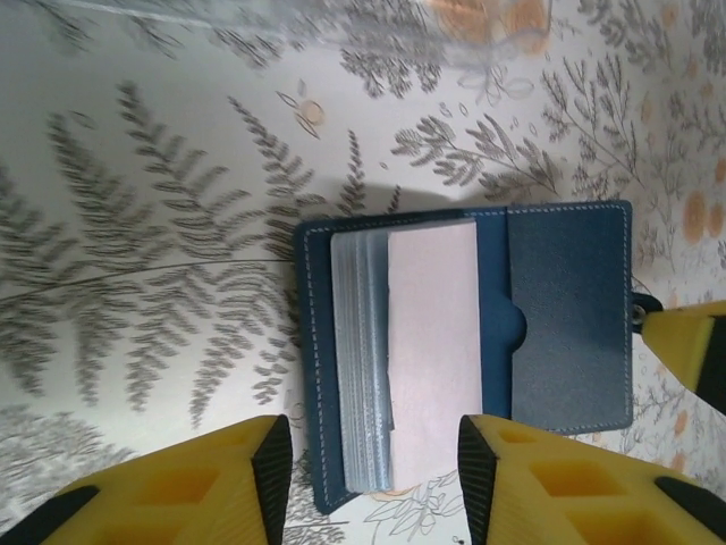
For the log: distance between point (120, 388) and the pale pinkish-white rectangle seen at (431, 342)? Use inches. 3.9in.
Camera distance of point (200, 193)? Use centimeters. 13.3cm.
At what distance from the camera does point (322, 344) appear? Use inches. 5.9in.
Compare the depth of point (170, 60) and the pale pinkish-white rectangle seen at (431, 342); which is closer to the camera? Point (170, 60).
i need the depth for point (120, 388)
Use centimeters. 12.6cm.
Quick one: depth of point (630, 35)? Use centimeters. 25.4cm.
